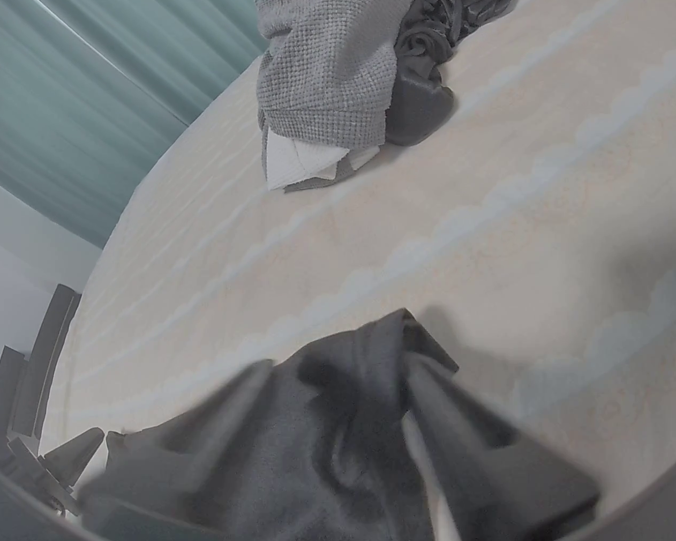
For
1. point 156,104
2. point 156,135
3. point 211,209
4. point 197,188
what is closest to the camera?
point 211,209

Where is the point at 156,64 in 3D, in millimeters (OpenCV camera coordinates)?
(-919, -991, 976)

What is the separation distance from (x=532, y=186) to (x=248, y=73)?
3.084 ft

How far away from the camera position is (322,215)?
0.189 metres

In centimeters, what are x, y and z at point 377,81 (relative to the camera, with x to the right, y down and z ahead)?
(2.3, -10.3, 13.0)

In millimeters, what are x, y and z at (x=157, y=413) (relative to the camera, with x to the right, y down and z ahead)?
(-159, 135, 216)

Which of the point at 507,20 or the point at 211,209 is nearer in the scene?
the point at 507,20

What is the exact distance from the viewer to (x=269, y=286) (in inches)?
7.55

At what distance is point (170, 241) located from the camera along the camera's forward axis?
38.4 centimetres

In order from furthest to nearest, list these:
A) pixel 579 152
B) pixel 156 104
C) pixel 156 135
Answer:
pixel 156 135
pixel 156 104
pixel 579 152

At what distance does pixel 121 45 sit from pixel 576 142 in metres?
1.726

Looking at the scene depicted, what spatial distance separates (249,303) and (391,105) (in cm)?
16.5

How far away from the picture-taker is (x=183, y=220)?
38.4 cm

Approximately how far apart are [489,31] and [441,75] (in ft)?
0.217

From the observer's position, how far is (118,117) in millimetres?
1147

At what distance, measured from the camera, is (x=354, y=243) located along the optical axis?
0.161 metres

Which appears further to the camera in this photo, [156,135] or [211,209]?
[156,135]

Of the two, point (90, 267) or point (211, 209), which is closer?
point (211, 209)

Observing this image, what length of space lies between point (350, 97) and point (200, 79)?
4.829 feet

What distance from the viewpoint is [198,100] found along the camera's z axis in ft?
3.904

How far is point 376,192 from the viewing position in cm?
16.7

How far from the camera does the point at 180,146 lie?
33.33 inches

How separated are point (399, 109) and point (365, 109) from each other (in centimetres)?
2.7
